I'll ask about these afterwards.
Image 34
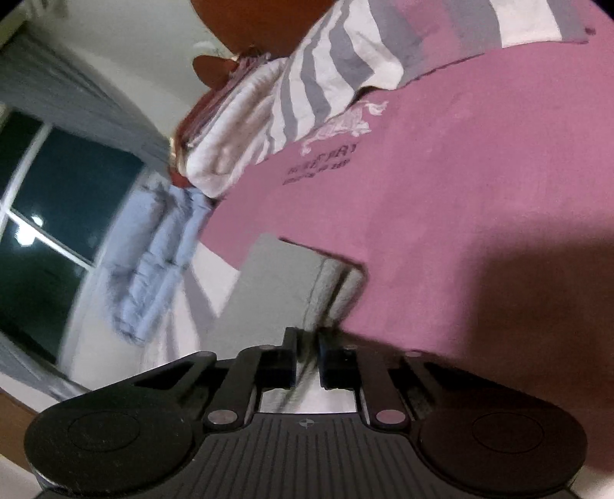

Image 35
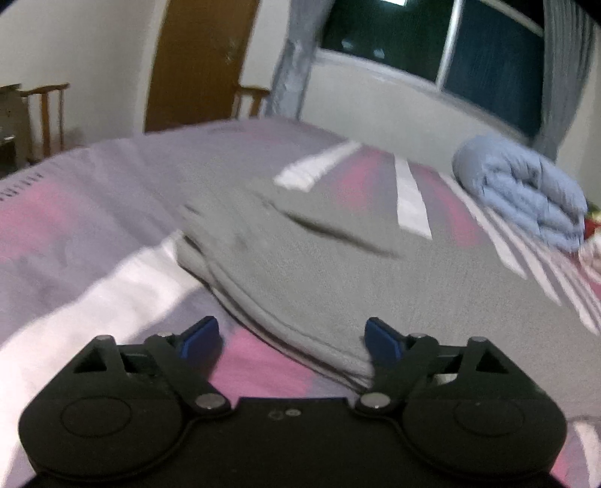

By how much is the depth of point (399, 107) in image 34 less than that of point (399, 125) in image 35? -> 123.1 centimetres
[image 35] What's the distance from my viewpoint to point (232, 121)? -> 79.4 centimetres
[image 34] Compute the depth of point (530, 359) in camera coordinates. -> 7.3 centimetres
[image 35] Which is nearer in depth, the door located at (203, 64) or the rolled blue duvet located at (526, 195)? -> the rolled blue duvet
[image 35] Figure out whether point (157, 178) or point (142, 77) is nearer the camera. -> point (157, 178)
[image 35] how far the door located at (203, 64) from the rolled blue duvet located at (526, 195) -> 193.1 centimetres
